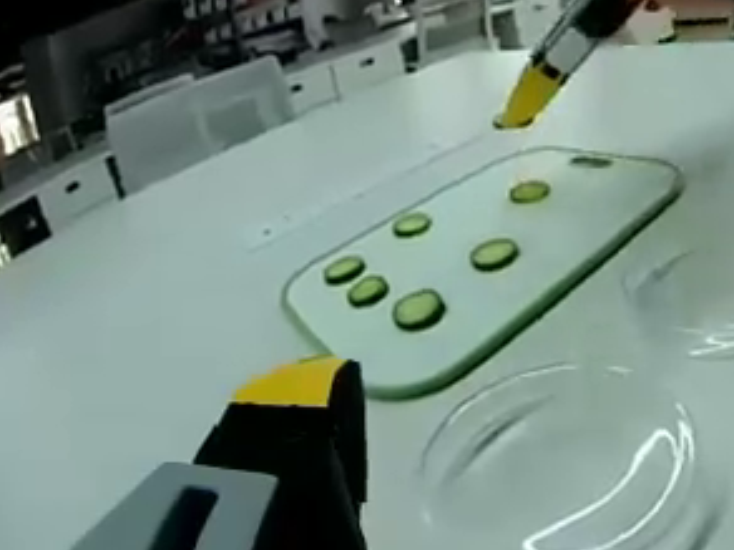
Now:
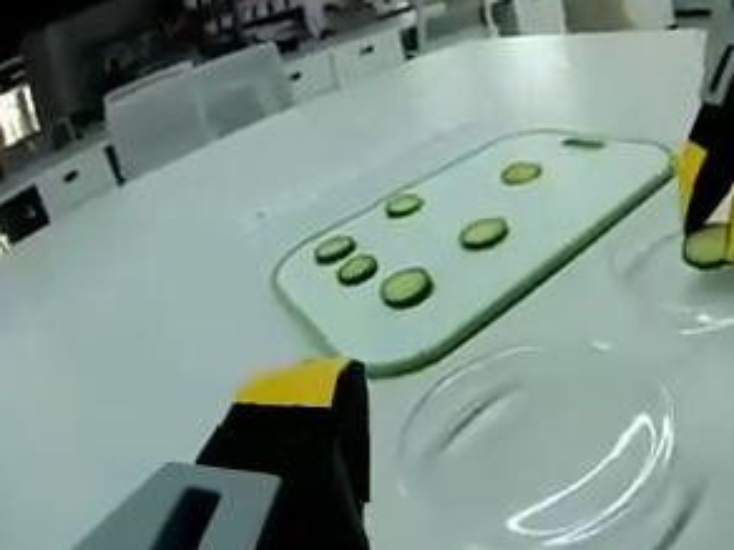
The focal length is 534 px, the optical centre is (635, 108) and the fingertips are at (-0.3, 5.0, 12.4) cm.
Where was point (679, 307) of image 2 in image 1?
[692, 328]
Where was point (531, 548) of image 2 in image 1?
out of view
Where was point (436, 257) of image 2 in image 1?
[447, 278]
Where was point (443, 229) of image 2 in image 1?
[453, 249]
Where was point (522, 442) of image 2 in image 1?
[540, 465]
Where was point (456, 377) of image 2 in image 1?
[473, 401]
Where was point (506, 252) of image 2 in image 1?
[517, 273]
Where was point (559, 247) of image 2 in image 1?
[570, 268]
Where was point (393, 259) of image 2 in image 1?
[404, 281]
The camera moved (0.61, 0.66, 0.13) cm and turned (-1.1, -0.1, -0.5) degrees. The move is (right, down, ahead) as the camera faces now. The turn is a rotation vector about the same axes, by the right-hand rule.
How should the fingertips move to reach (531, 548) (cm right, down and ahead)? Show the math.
In image 1: out of view, so can't triangulate
Estimated depth ≈ 13.1 cm
Right of the camera ≈ -3.5 cm
Down from the camera ≈ 14.9 cm
Offset = (right, down, depth) − fingertips = (-3.5, 14.9, 13.1) − (-0.3, 5.0, 12.4) = (-3.2, 9.9, 0.7) cm
Would the fingertips close on that exact spot? no
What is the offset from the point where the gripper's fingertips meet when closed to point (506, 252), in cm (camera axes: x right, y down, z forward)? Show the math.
In image 1: (517, 273)
Lens distortion: small
With the camera's turn undone = (517, 273) rotated by (1.1, 0.1, 0.5) degrees = (517, 261)
Disparity in x = 517 − 506 = 11 px
Pixels from centre = 517 − 635 = -118 px
Depth = (focal length × move right − pixels from centre × move ahead) ÷ disparity = (534 × 0.61 − (-118) × 0.13) ÷ 11 = (325.74 − (-15.34)) ÷ 11 = 341.08 ÷ 11 = 31.0 cm
Right of the camera ≈ -7.9 cm
Down from the camera ≈ 8.8 cm
Offset = (right, down, depth) − fingertips = (-7.9, 8.8, 31.0) − (-0.3, 5.0, 12.4) = (-7.6, 3.8, 18.6) cm
Would the fingertips close on that exact spot? no
